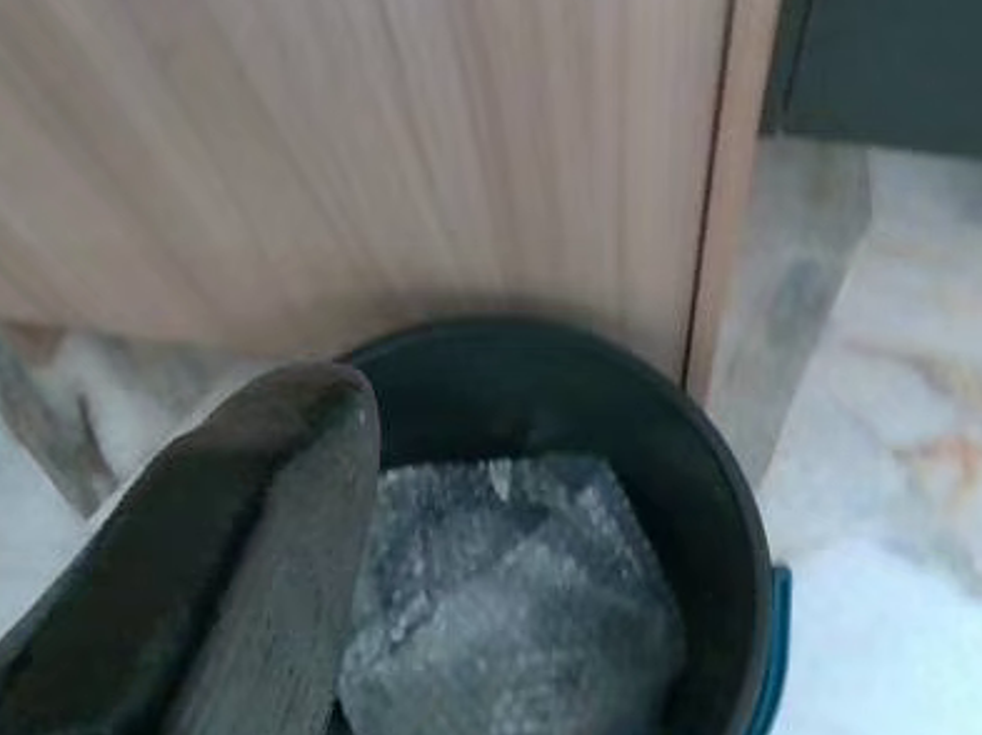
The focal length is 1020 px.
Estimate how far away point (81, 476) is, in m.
0.811
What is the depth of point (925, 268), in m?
0.853
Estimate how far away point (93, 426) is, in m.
0.827
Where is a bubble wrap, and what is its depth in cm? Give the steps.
Location: (510, 661)
Endpoints: (346, 712), (655, 557)
Size in the image = √((655 − 346)² + (712 − 557)²) = 346 px
Physical size ≈ 20.7 cm
Distance from the camera = focal length × physical size / size in the image = 1020 × 20.7 / 346 = 61.0 cm
